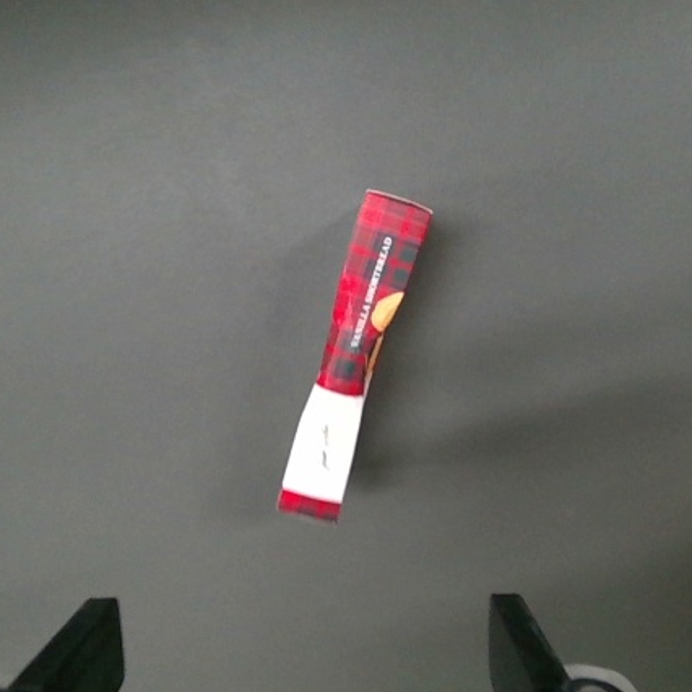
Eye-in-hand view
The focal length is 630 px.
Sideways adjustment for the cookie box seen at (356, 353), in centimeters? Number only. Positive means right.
1.9

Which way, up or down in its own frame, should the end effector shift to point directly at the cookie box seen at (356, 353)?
up

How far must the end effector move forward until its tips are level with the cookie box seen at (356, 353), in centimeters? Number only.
22.2

